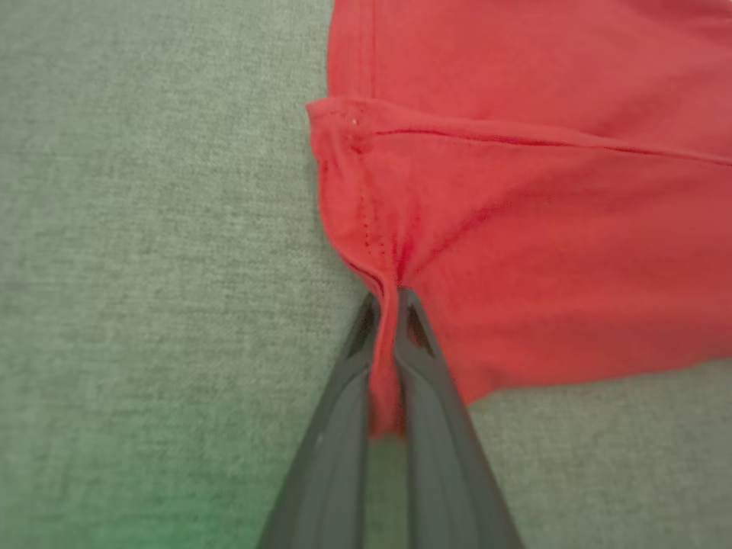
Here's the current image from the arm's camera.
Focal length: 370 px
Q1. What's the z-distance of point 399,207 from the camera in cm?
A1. 10.9 centimeters.

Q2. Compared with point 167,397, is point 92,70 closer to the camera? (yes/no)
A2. No.

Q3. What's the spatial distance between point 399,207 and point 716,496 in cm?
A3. 12.2 centimeters.

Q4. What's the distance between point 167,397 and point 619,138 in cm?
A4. 17.1 centimeters.

